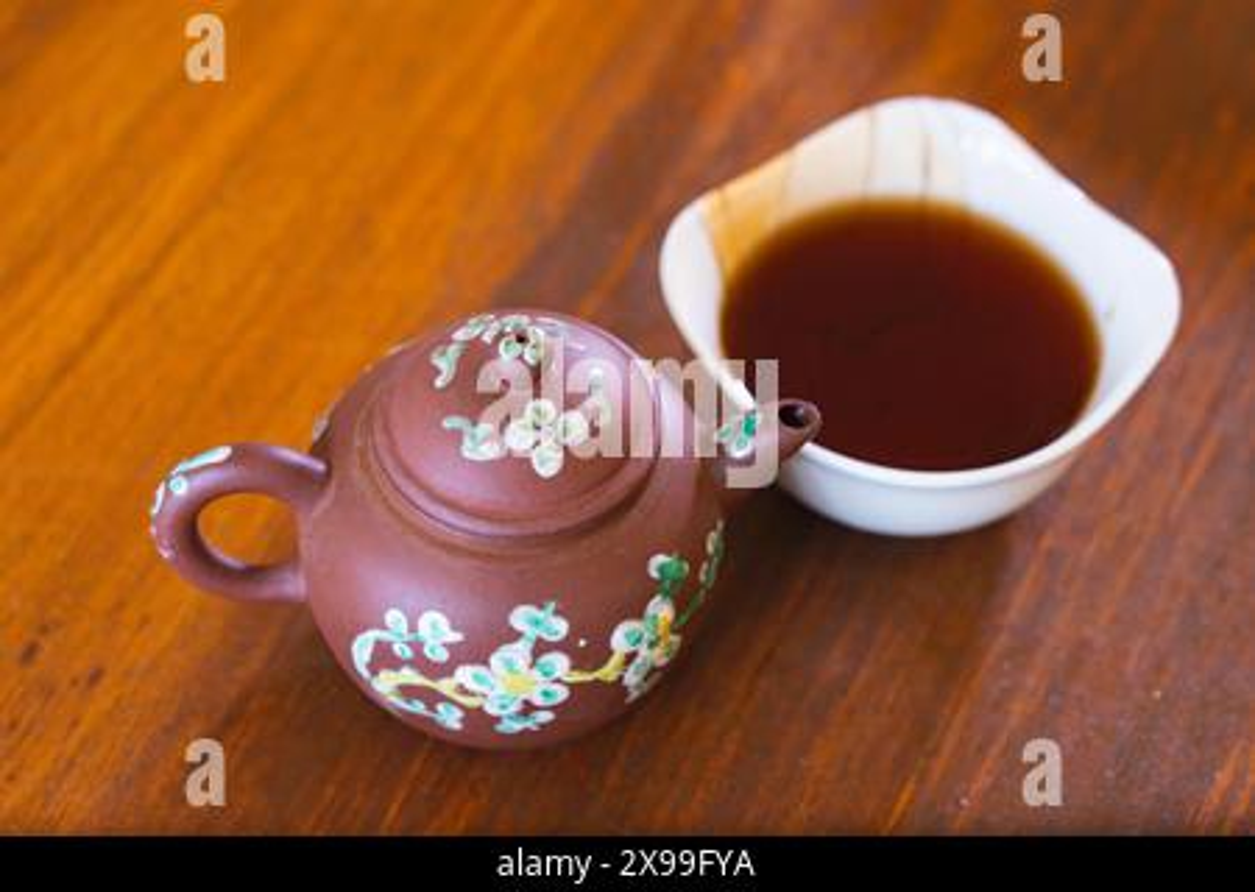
Prompt: What's the grasp width for the teapot lid, in cm? Roughly is fine.
Response: 6 centimetres.

Prompt: How wide do my fingers need to spread to hold the white ceramic bowl, in cm? Roughly is fine.
Response: 11 centimetres.

Prompt: how far away is the white ceramic bowl from the camera in this shot
(in cm) Roughly is fine.
Response: 63 centimetres.

